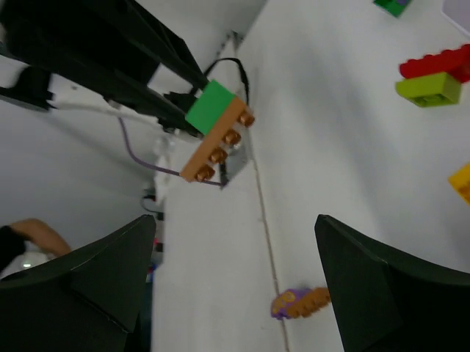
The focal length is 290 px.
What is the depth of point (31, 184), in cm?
121.8
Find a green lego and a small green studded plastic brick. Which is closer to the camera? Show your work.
Green lego: at (438, 89), depth ≈ 25.3 cm
Small green studded plastic brick: at (203, 115), depth ≈ 18.6 cm
Depths: 18.6 < 25.3
Closer to the camera: small green studded plastic brick
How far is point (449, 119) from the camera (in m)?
0.27
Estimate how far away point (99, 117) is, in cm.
103.8
